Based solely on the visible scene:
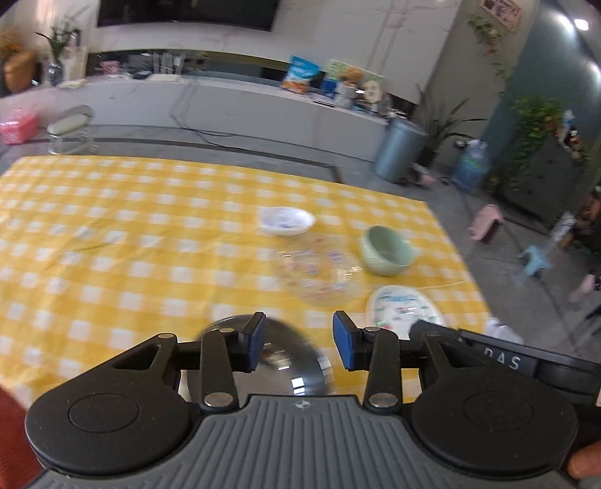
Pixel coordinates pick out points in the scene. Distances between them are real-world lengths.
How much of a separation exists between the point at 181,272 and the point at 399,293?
34.6cm

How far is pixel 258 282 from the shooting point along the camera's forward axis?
1.323 feet

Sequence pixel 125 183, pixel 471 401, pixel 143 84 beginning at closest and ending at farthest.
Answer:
pixel 471 401 → pixel 125 183 → pixel 143 84

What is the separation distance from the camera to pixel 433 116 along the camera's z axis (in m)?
1.82

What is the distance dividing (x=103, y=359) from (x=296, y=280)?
29.6 cm

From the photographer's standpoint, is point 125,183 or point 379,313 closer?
point 379,313

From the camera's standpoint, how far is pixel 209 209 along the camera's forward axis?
48.1 cm

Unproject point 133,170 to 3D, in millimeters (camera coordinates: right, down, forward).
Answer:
(-356, -171, 501)

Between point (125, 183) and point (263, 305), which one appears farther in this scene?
point (125, 183)

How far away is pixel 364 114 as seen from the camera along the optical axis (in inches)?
65.57

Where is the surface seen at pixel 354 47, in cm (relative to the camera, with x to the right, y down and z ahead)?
(35.5, -135.6, 149.0)

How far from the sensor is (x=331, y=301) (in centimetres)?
41.2

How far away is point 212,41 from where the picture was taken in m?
1.36

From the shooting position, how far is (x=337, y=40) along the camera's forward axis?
4.736ft

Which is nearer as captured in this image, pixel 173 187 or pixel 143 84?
pixel 173 187

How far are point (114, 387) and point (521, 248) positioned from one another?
2.56m

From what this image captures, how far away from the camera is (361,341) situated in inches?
4.06

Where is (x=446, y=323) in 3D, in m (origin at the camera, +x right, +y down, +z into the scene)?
(0.258, 0.128, 0.443)

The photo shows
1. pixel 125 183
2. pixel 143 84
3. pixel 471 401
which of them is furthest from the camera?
pixel 143 84

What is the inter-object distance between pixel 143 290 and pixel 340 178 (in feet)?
4.61

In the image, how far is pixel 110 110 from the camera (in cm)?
132.0

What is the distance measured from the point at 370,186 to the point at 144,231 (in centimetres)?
143.6

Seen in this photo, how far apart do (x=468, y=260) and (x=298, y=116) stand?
1322 millimetres
